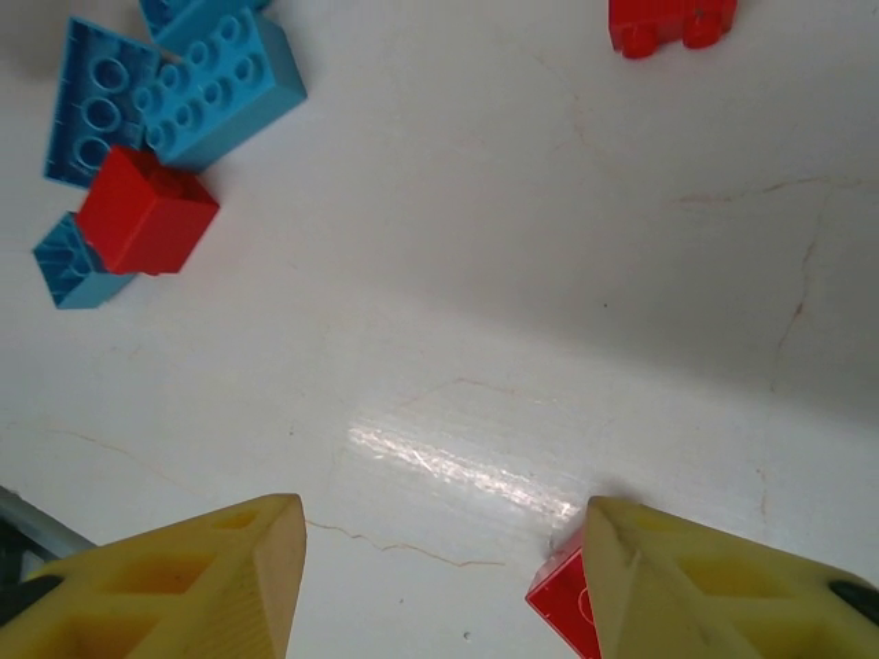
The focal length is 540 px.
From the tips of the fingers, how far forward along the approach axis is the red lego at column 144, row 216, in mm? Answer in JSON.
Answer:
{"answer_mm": 130}
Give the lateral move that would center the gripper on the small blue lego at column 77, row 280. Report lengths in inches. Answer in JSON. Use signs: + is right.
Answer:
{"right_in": -6.6}
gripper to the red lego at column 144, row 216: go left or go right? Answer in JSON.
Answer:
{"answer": "left"}
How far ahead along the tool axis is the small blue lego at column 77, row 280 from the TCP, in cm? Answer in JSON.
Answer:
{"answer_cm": 15.8}
